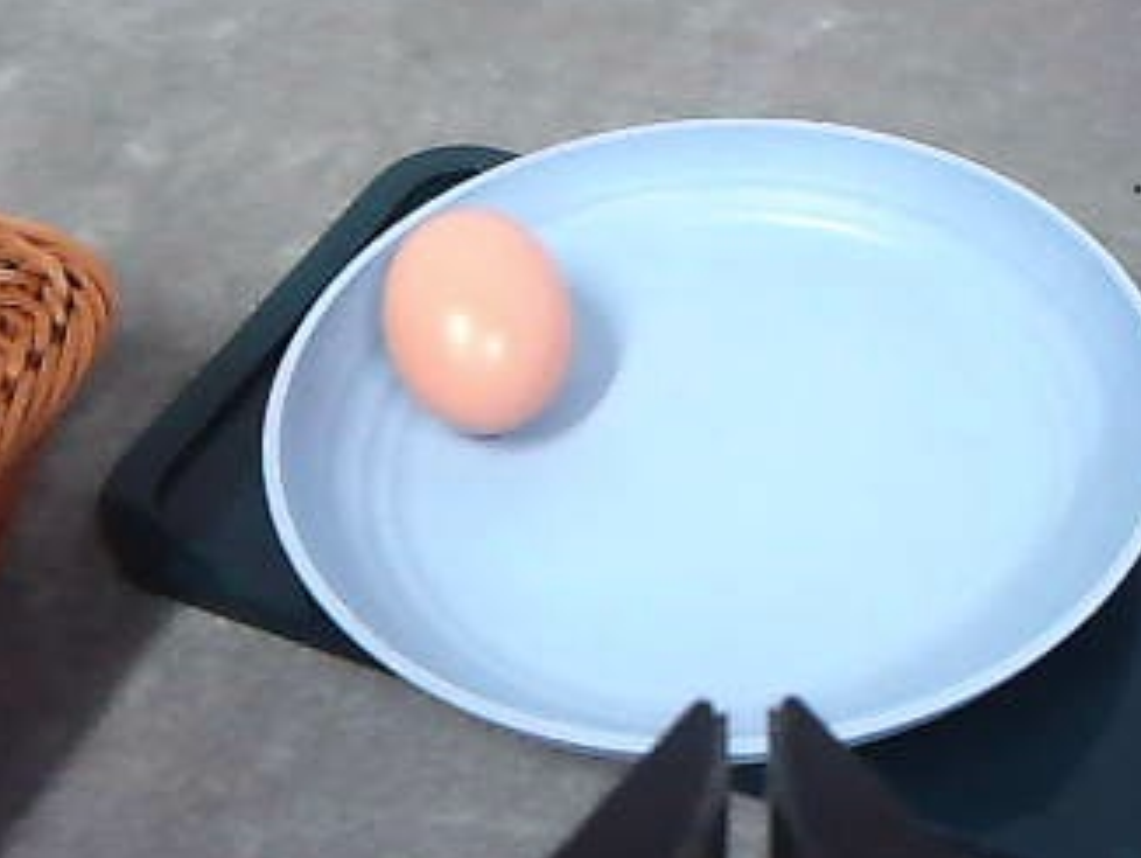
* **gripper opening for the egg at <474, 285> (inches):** 1.7
